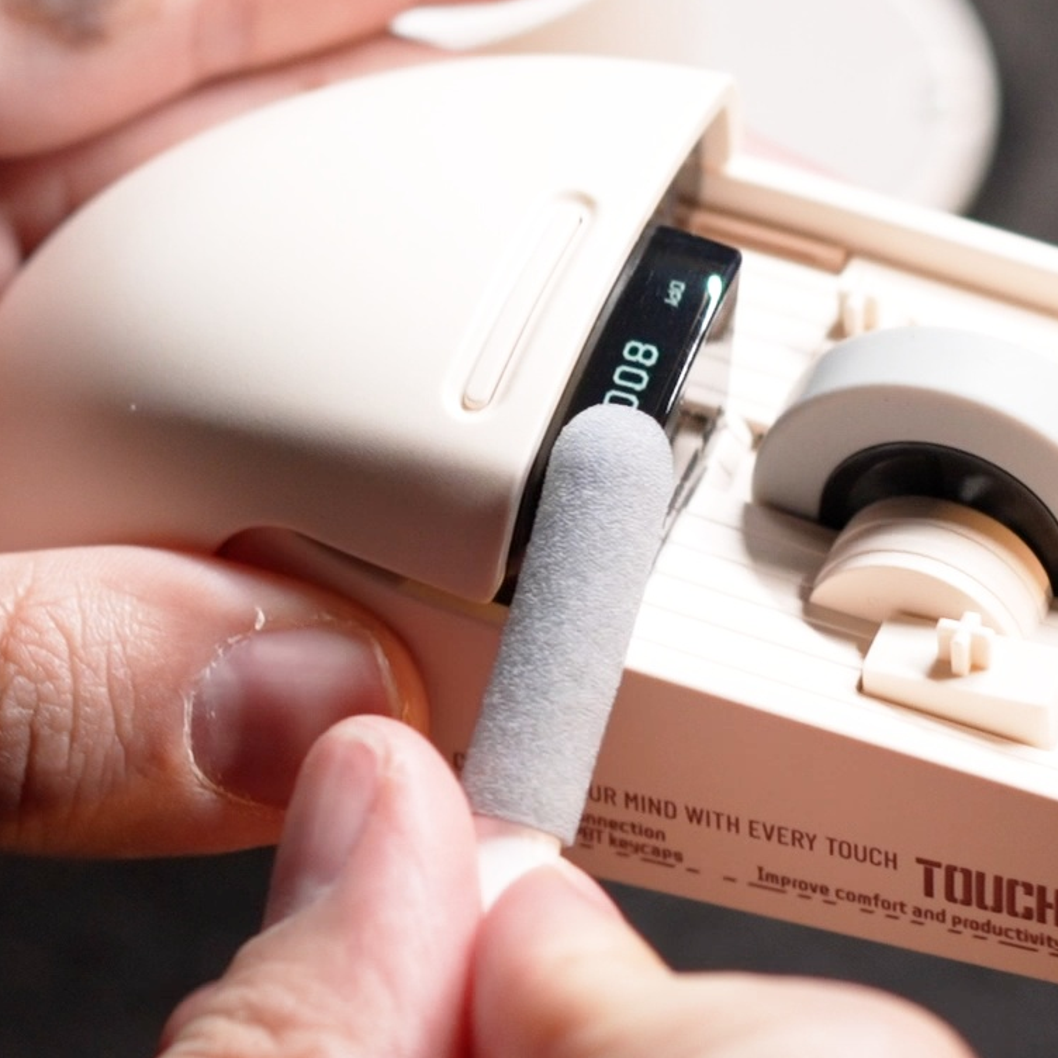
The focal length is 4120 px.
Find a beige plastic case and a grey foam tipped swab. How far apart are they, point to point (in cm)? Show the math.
Beige plastic case: pixel (450, 370), depth ≈ 29.1 cm
Grey foam tipped swab: pixel (571, 622), depth ≈ 28.2 cm
Gap across the image ≈ 1.9 cm
Depth gap = 29.1 − 28.2 = 0.9 cm
Straight-line distance = √(gap across the image² + depth gap²) = √(1.9² + 0.9²) = 2.1 cm
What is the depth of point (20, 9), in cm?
33.4
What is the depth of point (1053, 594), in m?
0.298
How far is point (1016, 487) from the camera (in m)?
0.291
